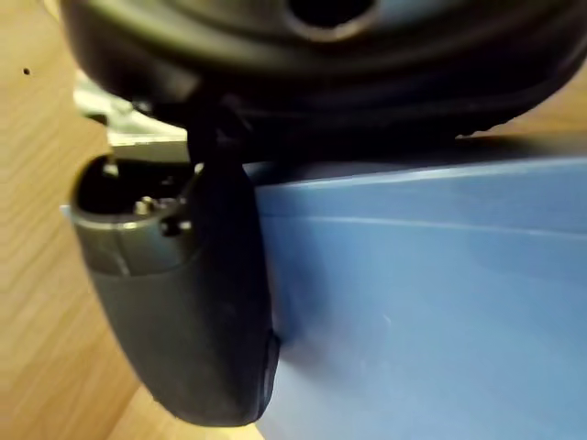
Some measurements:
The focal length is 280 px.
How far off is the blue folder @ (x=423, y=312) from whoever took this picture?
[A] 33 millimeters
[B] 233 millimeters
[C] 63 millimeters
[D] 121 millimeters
C
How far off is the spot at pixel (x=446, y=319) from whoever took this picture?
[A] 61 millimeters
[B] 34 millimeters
A
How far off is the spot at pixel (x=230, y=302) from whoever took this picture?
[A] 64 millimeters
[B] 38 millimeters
A
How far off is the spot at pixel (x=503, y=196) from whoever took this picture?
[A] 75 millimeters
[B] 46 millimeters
B
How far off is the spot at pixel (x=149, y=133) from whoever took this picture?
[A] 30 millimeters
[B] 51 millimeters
B
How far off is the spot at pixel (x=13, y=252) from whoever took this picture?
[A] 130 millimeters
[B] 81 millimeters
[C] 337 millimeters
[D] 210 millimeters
D
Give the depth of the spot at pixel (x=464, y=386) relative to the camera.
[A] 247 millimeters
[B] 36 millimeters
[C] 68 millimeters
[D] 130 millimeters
C
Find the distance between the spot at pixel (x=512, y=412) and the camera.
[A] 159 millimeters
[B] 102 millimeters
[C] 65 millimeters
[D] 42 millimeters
C
